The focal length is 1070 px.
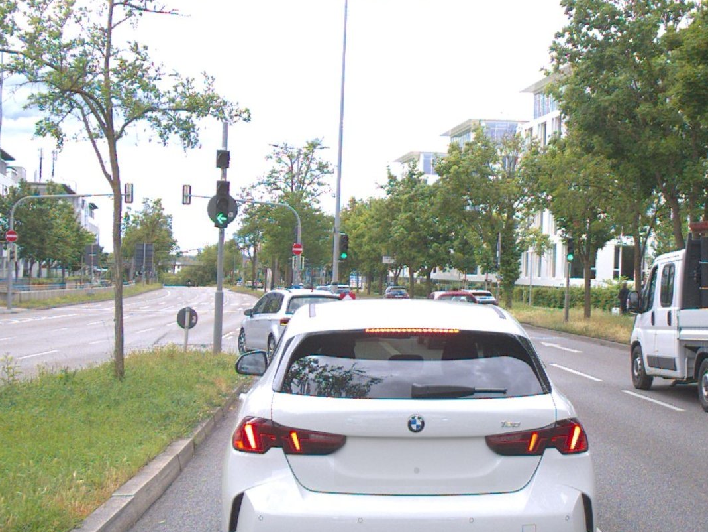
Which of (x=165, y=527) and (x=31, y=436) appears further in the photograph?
(x=31, y=436)

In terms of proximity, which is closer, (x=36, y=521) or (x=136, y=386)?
(x=36, y=521)

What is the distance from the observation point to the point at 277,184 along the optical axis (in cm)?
7873

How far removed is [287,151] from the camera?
254 feet

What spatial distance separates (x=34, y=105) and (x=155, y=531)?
30.3 ft

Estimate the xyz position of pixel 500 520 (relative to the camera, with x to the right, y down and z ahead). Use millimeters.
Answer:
(620, 1023, 4486)

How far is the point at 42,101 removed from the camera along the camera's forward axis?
14.8 m

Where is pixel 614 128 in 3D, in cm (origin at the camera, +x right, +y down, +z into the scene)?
(728, -367, 2983)

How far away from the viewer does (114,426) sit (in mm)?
9972

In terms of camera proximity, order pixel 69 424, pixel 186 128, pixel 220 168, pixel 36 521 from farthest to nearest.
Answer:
pixel 220 168 → pixel 186 128 → pixel 69 424 → pixel 36 521

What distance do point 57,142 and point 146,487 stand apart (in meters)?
8.67

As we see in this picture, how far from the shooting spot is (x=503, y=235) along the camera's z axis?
206 ft

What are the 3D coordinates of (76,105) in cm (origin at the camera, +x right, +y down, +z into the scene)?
(-353, -194, 1379)

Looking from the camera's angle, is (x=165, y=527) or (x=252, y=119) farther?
(x=252, y=119)

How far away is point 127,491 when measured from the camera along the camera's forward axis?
7.37 meters

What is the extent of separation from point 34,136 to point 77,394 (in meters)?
4.16

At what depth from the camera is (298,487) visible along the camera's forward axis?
4.61 metres

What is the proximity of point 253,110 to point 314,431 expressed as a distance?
10.2m

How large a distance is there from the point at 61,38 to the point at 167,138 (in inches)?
67.5

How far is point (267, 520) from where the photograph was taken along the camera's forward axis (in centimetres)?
452

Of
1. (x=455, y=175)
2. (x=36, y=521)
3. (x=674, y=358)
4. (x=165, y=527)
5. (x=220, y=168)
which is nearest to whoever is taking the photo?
(x=36, y=521)

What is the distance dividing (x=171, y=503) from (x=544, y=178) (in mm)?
30787

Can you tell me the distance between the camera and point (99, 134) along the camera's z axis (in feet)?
46.8
